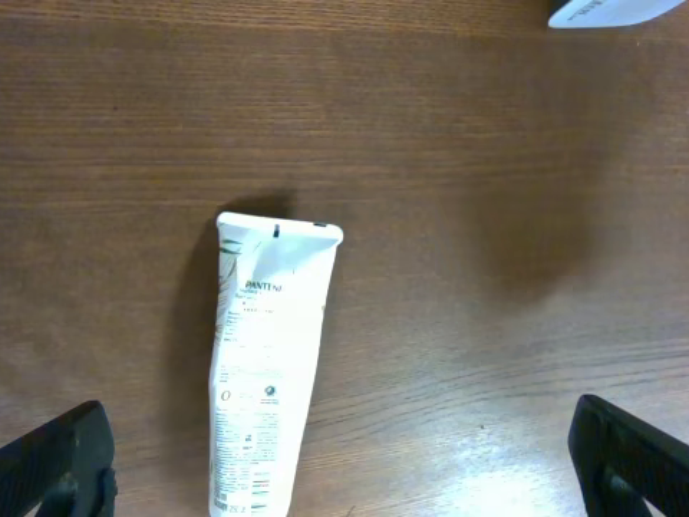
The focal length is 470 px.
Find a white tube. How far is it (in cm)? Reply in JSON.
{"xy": [277, 253], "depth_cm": 26.8}
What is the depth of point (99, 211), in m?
0.266
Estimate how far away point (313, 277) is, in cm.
27.0
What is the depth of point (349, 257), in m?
0.309
